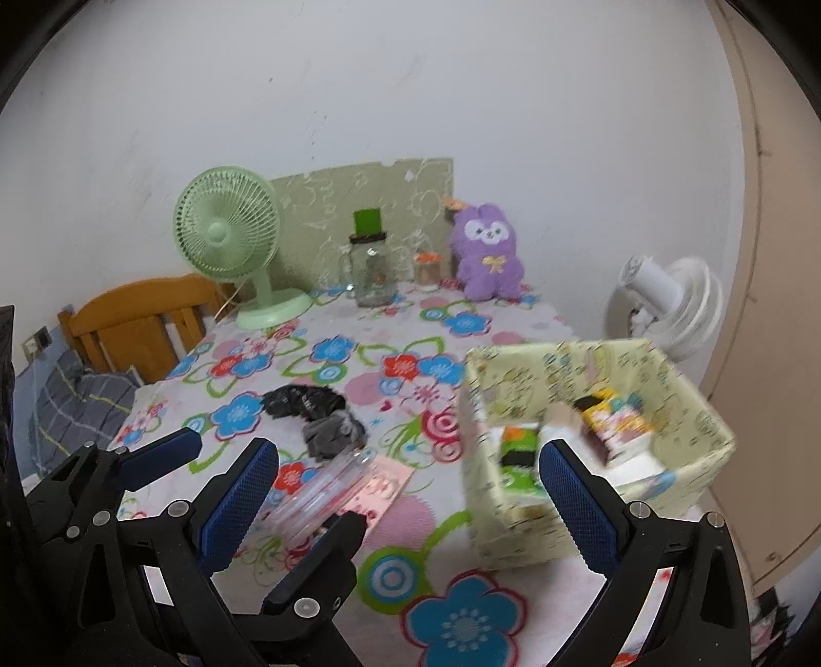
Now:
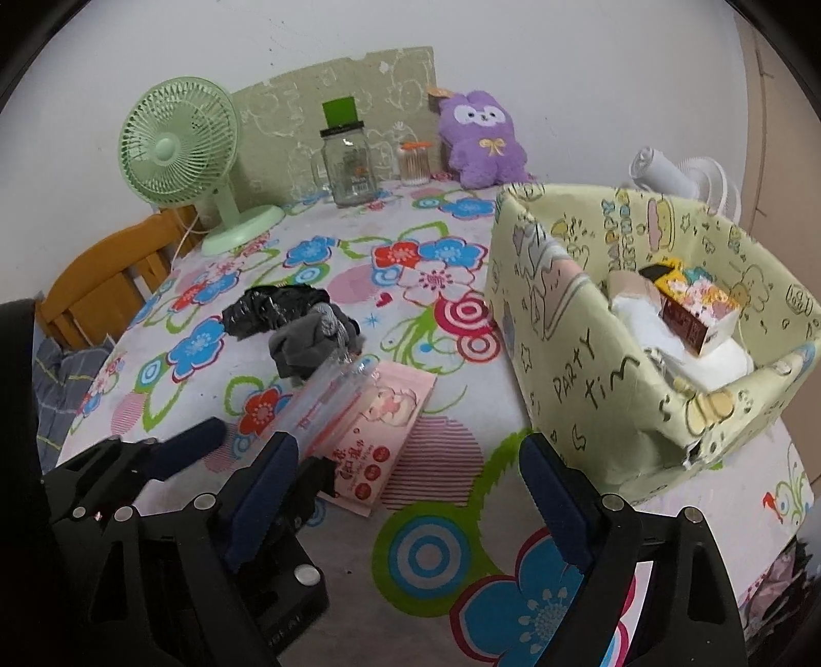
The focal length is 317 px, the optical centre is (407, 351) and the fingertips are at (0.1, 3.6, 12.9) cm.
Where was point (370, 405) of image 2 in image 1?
[367, 484]
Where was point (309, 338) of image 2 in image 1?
[332, 434]
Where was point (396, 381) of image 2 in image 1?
[387, 470]
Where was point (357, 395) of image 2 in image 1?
[360, 477]
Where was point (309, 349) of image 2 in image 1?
[331, 442]
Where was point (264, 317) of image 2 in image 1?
[297, 408]
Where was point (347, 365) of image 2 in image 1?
[356, 456]
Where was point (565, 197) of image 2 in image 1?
[514, 355]
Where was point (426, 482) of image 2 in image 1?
[397, 534]
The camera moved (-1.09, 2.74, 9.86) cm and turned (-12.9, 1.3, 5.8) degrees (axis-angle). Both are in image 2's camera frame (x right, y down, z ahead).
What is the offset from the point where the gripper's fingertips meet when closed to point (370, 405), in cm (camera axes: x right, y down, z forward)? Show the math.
In image 1: (367, 484)
Lens distortion: small
Without the rotation = (367, 484) rotated by (12.9, -1.3, -5.8) degrees = (372, 410)
Shift in y = 410 − 405 = 5 px, too small to triangulate
Depth ≈ 17.5 cm
Right of the camera = (x − centre x) × depth / focal length = (370 − 407) × 17.5 / 317 = -2.0 cm
Down from the camera = (y − centre y) × depth / focal length = (405 − 351) × 17.5 / 317 = 3.0 cm
Offset = (right, down, depth) − fingertips = (-2.0, 3.0, 17.5) − (0.1, 3.6, 12.9) = (-2.1, -0.6, 4.6) cm
Would closing now pinch that exact spot? no
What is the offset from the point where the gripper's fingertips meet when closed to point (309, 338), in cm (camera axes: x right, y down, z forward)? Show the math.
In image 1: (332, 434)
Lens distortion: too large to triangulate
Depth ≈ 18.3 cm
Right of the camera ≈ -5.9 cm
Down from the camera ≈ -0.8 cm
Offset = (right, down, depth) − fingertips = (-5.9, -0.8, 18.3) − (0.1, 3.6, 12.9) = (-6.0, -4.4, 5.4) cm
Would closing now pinch that exact spot? no
